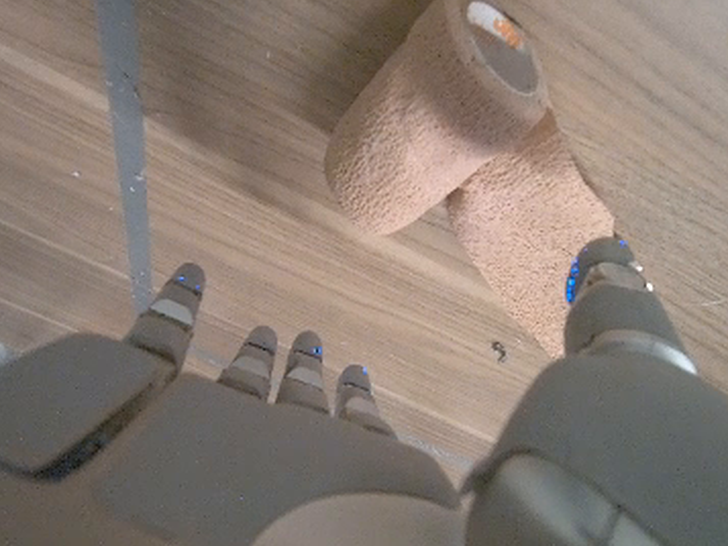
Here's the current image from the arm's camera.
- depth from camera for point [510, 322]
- 0.293 meters
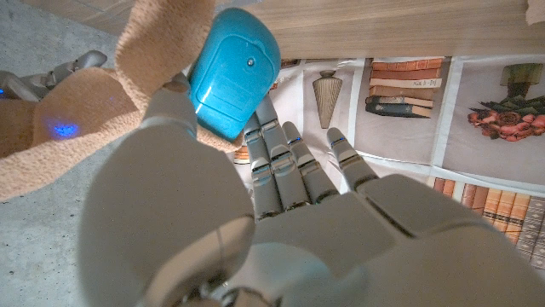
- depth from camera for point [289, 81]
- 0.550 meters
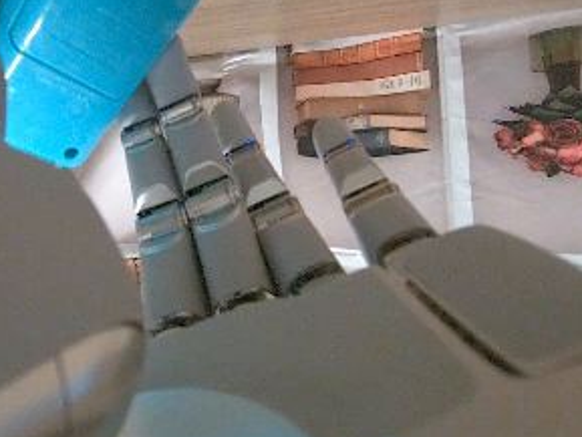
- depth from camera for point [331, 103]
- 0.478 meters
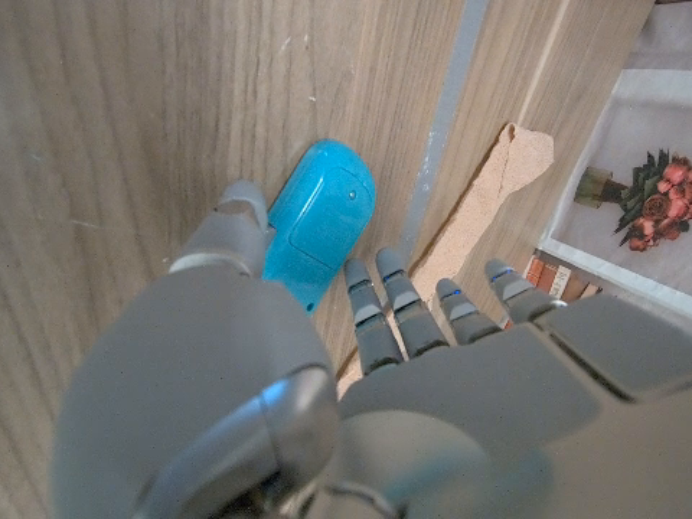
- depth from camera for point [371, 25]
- 0.155 meters
